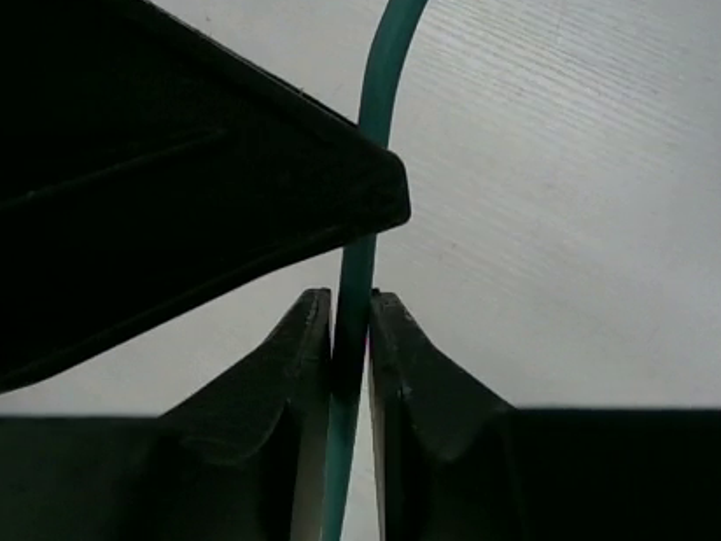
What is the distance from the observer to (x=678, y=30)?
0.304m

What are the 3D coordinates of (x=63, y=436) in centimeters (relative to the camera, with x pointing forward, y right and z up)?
(3.4, -1.4, -0.8)

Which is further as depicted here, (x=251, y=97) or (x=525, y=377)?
(x=525, y=377)

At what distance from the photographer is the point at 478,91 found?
1.109 ft

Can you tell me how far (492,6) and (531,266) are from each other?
0.430 ft

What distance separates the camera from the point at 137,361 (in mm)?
414

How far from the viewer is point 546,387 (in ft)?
1.065

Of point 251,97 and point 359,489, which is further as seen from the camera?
point 359,489

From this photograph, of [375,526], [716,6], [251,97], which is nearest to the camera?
[251,97]

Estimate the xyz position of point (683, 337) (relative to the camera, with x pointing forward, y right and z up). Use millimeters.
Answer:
(303, 140, -28)

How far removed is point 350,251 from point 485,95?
236 millimetres

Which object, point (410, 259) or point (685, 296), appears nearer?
point (685, 296)

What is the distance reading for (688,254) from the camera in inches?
11.92

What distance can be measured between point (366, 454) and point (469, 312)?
0.090 m

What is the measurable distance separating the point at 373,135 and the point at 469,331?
22.7 centimetres

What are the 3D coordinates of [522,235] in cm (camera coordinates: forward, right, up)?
(33.0, 7.7, 1.7)

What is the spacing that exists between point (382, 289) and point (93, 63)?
0.272m

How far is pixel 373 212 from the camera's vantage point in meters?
0.119

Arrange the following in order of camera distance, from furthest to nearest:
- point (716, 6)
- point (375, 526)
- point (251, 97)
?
point (375, 526) → point (716, 6) → point (251, 97)

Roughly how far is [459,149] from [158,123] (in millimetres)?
259

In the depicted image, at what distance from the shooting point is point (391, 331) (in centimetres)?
11.6

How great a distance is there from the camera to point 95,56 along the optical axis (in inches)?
3.56

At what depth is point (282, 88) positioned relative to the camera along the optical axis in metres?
0.105
